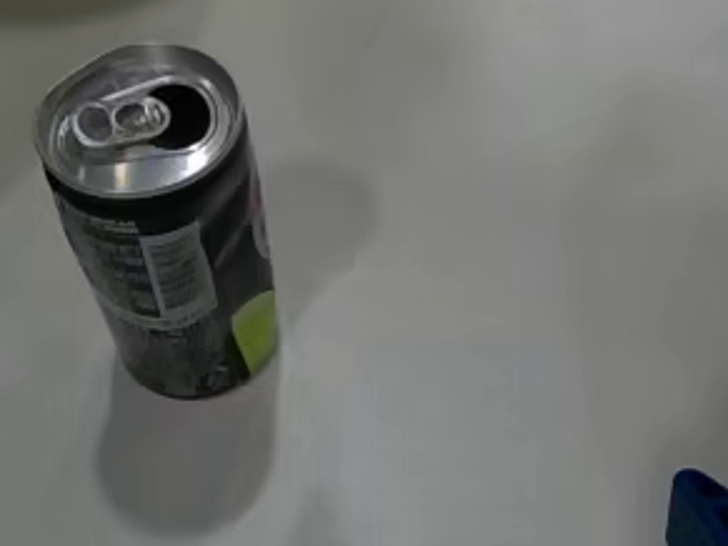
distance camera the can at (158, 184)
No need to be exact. 23 centimeters
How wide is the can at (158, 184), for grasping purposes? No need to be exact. 5 centimeters
